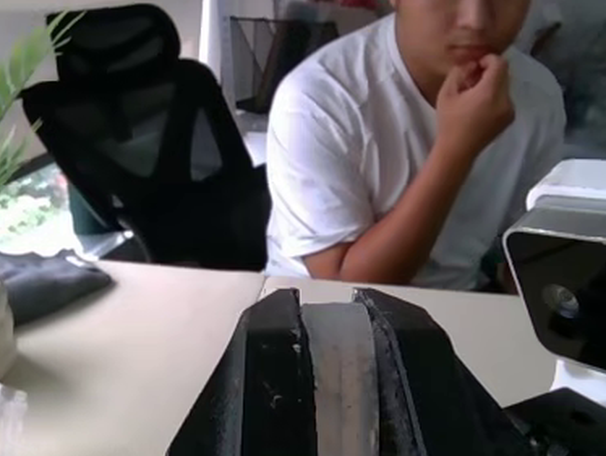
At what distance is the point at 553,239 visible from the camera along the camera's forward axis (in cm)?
14.1

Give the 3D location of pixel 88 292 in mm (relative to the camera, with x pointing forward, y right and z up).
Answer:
(622, -214, -65)

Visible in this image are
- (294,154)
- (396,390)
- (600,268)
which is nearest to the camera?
(396,390)

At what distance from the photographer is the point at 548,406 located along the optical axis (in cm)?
15.6

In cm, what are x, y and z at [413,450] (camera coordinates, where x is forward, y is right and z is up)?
(6.5, 1.1, -2.3)

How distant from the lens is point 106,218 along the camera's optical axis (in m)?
1.247

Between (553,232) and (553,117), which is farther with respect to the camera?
(553,117)

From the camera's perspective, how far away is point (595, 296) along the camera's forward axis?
0.142 m

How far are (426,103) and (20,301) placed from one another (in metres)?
0.582

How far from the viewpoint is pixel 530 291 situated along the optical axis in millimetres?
159

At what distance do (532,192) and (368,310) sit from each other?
7.8 cm

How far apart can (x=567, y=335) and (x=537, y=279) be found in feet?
0.053

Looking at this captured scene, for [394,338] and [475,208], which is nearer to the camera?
[394,338]

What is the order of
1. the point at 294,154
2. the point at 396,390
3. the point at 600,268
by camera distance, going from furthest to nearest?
the point at 294,154
the point at 600,268
the point at 396,390

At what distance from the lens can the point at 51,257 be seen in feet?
2.131

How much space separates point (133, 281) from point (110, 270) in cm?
3.9

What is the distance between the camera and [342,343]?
8.4cm

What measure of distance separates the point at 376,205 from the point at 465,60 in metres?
0.219

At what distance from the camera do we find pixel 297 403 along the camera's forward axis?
68 mm

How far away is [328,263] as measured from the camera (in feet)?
2.890

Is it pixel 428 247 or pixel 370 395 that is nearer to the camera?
pixel 370 395

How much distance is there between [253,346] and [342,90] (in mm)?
819

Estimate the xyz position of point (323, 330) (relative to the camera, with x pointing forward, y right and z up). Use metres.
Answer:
(0.085, 0.003, -0.014)
